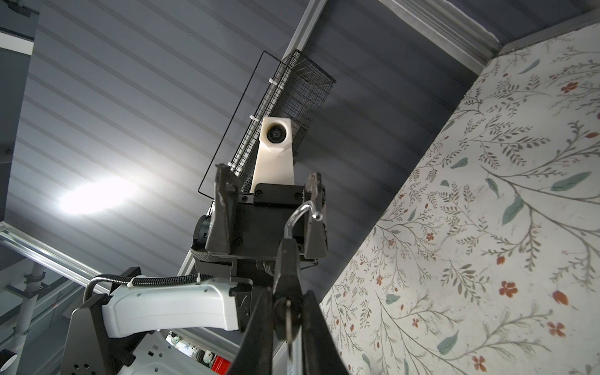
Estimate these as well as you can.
Question: From the camera's point of view, is pixel (x=242, y=21) or pixel (x=410, y=348) farther away?
Answer: Pixel (x=242, y=21).

Question: How far is pixel (x=403, y=203) from where the picture was taken? A rough figure will do.
Answer: 46 cm.

Question: What's the camera depth reading for pixel (x=521, y=347)? A rough figure will do.
Answer: 20 cm.

Question: Quick one: depth of pixel (x=200, y=135)? A rough figure will do.
Answer: 54 cm.

Question: please estimate depth for pixel (x=202, y=174)
A rough figure will do.
Answer: 57 cm.

Question: Please report the distance between the lens and pixel (x=532, y=98). A rough figure will do.
Answer: 31 cm.

Question: how far away is pixel (x=202, y=174) from pixel (x=532, y=98)
A rough figure will do.
Answer: 65 cm.

